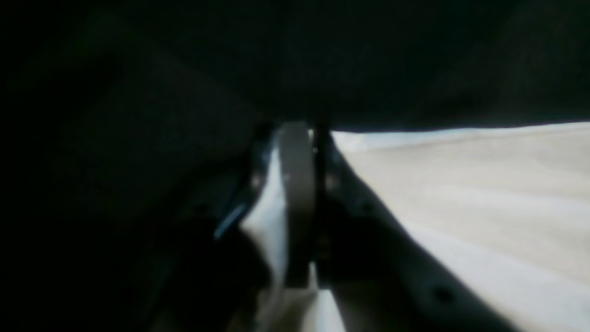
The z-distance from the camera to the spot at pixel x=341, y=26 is 0.16 meters.
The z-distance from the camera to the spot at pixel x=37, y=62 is 0.15 meters.
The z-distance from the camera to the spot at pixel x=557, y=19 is 0.17 meters.
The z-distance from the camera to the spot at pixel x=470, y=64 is 0.16 meters.
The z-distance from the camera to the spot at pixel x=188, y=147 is 0.15 meters.
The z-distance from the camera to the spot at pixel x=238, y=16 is 0.16 meters.
